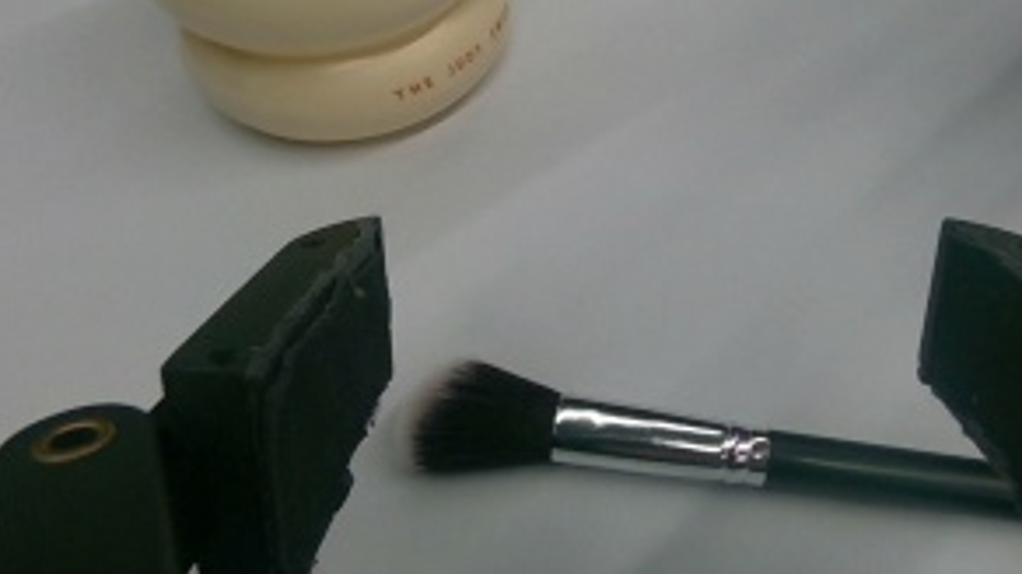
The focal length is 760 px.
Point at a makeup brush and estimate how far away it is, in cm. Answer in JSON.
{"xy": [495, 421], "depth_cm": 17.3}
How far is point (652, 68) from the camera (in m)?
0.261
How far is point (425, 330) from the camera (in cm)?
19.6
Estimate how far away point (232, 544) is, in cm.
6.9
